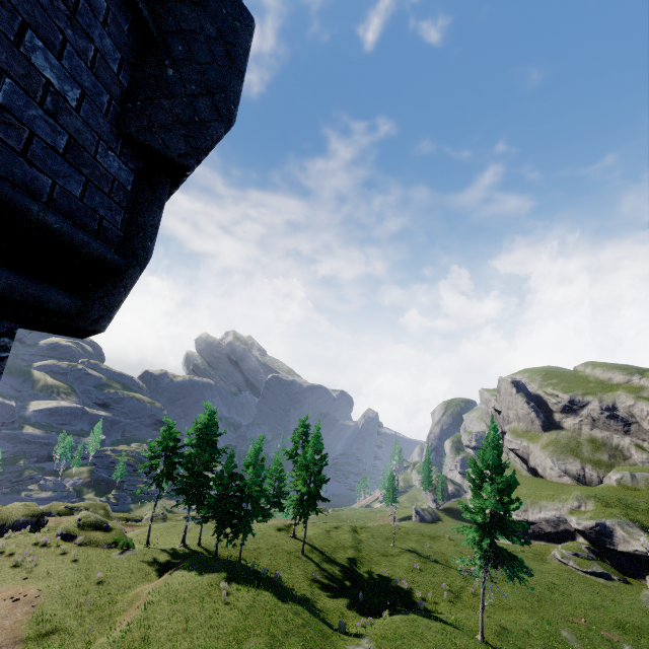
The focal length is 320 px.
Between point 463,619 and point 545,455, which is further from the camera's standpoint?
point 545,455

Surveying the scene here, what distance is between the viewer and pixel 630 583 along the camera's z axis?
119 ft

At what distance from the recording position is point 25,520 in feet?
109

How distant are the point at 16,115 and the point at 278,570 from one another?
125 ft

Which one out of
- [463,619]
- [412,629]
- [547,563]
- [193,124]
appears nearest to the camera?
[193,124]

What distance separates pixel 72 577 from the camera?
81.8ft

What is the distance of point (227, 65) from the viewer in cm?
281

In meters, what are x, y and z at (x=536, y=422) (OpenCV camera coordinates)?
(44.27, 20.39, 67.62)

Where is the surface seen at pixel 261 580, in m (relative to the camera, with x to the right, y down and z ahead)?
(-4.81, 19.43, 24.62)

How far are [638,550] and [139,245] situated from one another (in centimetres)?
5814

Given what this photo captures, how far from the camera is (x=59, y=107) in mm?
1797

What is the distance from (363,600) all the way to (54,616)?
2237 centimetres

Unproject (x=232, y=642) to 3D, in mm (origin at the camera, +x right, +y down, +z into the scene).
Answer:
(-5051, 17497, 17859)

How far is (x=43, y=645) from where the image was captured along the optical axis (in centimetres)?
1873

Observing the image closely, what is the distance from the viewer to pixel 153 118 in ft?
7.77

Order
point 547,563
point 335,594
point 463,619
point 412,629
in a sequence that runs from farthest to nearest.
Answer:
point 547,563, point 335,594, point 463,619, point 412,629

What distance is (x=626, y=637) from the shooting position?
27.3 meters

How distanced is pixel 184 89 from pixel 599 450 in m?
79.1

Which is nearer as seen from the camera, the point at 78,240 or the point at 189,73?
the point at 78,240

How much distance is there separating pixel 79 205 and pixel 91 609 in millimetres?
31525

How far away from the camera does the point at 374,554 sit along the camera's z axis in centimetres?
3650

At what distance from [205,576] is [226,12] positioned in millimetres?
31146

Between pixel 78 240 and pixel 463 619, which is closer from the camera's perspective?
pixel 78 240
